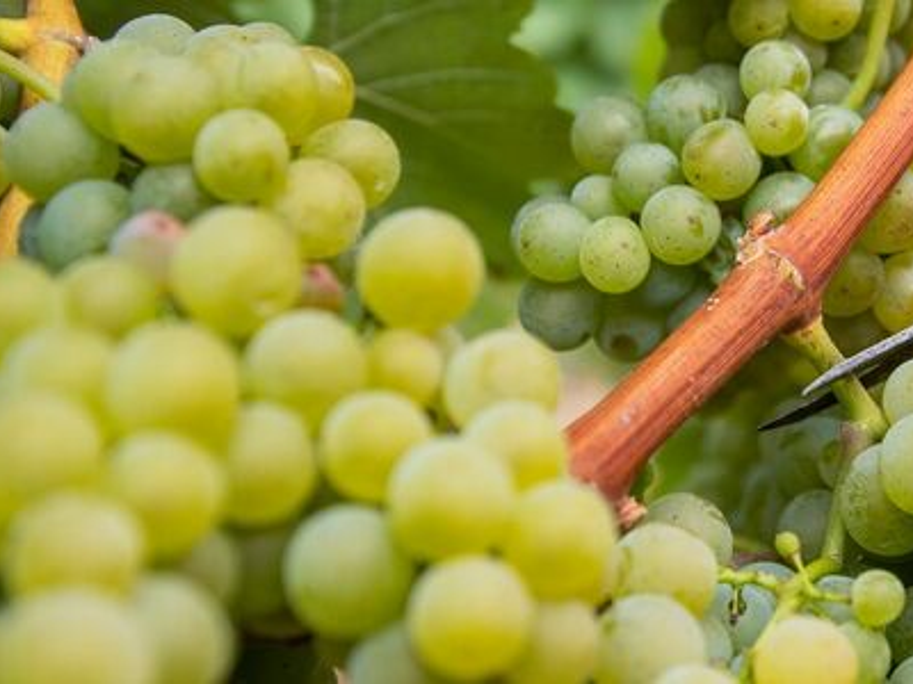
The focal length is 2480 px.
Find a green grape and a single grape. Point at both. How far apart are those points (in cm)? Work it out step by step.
Green grape: pixel (71, 546), depth ≈ 28.8 cm
Single grape: pixel (418, 270), depth ≈ 32.1 cm
Difference in the image plane ≈ 4.9 cm
Depth difference = 32.1 - 28.8 = 3.3 cm
Total distance = sqrt(difference in the image plane^2 + depth difference^2) = sqrt(4.9^2 + 3.3^2) = 5.9 cm
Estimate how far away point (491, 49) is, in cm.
47.9
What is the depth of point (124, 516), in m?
0.294
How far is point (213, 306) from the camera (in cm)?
31.2
